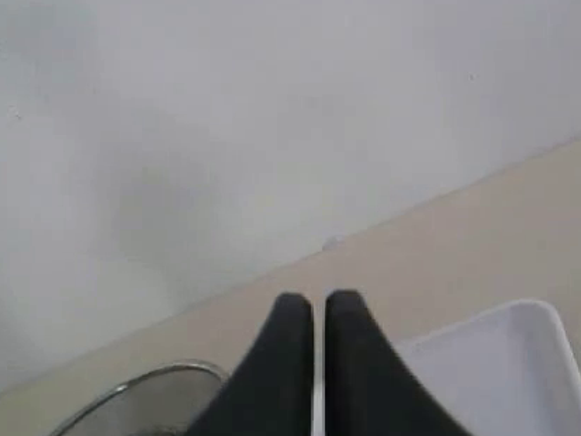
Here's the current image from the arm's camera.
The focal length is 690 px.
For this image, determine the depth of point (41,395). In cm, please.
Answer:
about 83.0 centimeters
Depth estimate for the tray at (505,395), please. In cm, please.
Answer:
about 44.6 centimeters
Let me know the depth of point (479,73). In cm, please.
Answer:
about 63.5 centimeters
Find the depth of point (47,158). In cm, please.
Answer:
about 74.6 centimeters
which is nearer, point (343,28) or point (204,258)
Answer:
point (343,28)
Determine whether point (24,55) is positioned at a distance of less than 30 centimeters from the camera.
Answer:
nope
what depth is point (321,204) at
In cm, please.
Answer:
about 73.1 centimeters
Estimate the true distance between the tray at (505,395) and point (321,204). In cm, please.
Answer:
about 32.8 centimeters
